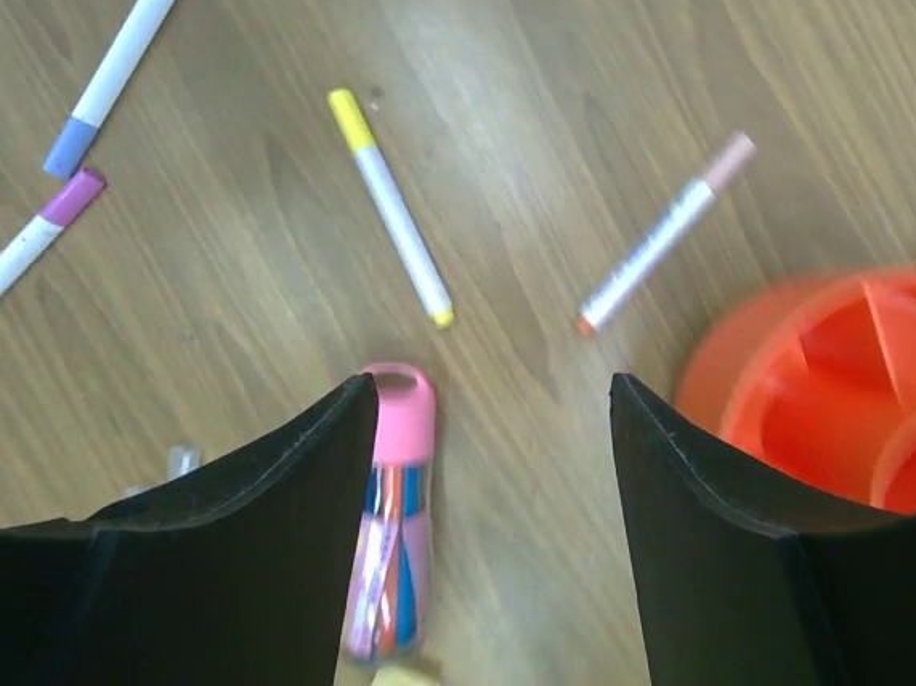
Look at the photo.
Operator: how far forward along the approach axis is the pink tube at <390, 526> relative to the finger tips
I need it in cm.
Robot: Approximately 2.4 cm.
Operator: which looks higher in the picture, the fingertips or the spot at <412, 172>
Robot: The spot at <412, 172> is higher in the picture.
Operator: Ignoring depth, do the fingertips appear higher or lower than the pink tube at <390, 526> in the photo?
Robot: In the photo, the fingertips appear higher than the pink tube at <390, 526>.
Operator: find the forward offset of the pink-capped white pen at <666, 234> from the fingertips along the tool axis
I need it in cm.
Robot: Estimated 13.9 cm.
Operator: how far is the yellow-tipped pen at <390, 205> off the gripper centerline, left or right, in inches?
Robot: That's 2.1 in to the left.
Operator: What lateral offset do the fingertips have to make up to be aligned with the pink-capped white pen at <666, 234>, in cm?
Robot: Maybe 7.8 cm to the right.
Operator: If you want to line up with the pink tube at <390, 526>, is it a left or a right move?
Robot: I'm going with left.
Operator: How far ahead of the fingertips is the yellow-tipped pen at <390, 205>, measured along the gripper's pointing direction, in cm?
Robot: 15.2 cm in the pointing direction.
